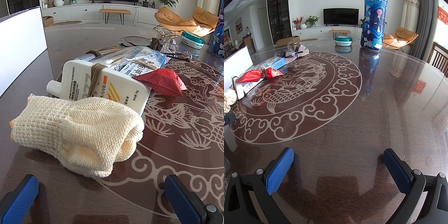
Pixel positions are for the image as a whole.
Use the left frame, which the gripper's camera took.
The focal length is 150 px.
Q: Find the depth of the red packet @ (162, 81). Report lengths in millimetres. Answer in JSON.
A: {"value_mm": 114}
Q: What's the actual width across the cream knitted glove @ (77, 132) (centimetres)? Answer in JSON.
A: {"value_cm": 5.7}
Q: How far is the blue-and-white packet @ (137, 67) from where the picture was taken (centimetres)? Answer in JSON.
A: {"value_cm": 17.4}
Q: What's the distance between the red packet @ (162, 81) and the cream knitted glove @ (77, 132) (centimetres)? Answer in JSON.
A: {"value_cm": 8.3}
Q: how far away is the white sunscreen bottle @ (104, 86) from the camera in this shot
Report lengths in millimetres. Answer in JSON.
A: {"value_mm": 125}
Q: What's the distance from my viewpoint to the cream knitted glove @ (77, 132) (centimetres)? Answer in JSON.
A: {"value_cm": 9.2}
